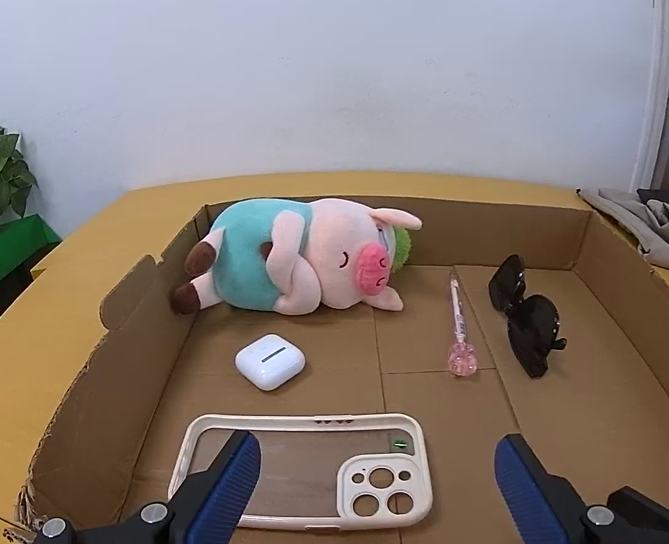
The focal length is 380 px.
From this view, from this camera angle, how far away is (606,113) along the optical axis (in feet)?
2.244

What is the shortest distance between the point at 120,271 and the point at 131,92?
1.732 feet

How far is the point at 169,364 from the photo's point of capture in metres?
0.275

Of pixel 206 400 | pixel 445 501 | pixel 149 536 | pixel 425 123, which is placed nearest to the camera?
pixel 149 536

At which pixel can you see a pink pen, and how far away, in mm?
(459, 331), 294 mm

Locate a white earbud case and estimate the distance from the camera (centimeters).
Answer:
(270, 361), 25.4 centimeters

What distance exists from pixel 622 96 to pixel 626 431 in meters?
0.862

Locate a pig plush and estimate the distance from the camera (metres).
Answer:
[299,263], 0.296 metres

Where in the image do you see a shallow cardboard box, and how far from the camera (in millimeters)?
(645,325), 266 millimeters

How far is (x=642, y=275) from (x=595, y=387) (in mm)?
131

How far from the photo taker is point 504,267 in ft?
1.091

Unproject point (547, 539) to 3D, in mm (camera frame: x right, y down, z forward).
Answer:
(45, 56, 57)

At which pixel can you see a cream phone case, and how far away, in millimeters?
(312, 470), 199 millimeters

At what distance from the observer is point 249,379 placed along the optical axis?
9.95 inches

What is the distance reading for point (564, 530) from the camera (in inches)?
2.10

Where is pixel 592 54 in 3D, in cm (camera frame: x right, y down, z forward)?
(55.6, -53.5, 62.0)

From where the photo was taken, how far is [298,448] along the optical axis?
213 millimetres

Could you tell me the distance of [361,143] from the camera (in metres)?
0.783

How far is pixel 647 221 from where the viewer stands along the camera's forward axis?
1.725 feet

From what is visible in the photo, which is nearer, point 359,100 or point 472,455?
point 472,455

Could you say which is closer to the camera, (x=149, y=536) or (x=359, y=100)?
(x=149, y=536)

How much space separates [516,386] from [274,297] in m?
0.204
